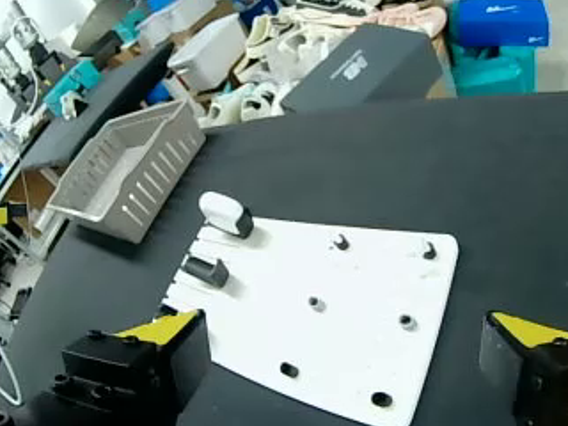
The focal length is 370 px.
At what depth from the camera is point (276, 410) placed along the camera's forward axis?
0.906ft

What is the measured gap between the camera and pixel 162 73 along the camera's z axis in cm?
151.0

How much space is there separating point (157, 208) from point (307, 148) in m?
0.259

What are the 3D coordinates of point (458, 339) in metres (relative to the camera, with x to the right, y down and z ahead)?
(0.120, 0.093, 0.234)

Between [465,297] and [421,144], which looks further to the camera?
[421,144]

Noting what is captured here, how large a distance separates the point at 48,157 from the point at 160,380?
5.823 feet

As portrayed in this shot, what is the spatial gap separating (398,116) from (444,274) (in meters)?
0.218

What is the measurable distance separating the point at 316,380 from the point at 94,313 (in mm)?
381

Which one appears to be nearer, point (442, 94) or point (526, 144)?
point (526, 144)

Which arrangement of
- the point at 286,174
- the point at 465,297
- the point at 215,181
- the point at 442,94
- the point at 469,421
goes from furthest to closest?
1. the point at 442,94
2. the point at 215,181
3. the point at 286,174
4. the point at 465,297
5. the point at 469,421

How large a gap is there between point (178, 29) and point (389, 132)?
257.1 cm

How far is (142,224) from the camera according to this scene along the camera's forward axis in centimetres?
54.1

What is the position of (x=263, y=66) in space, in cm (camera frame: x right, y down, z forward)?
(-7.7, -47.6, 116.3)

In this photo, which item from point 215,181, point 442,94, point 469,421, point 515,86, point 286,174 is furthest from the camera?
point 515,86

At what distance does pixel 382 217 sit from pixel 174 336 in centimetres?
27.5

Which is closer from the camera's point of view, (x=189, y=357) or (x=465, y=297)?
(x=189, y=357)

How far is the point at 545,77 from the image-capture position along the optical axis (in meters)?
1.242

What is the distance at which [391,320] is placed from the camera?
265 millimetres

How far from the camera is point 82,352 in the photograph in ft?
0.232

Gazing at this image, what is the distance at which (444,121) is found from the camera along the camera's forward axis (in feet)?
1.195

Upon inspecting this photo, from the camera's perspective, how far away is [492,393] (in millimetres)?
198

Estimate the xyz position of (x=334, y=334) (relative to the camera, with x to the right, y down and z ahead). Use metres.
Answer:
(0.037, 0.097, 0.283)

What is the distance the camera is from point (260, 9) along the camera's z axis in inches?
121.47
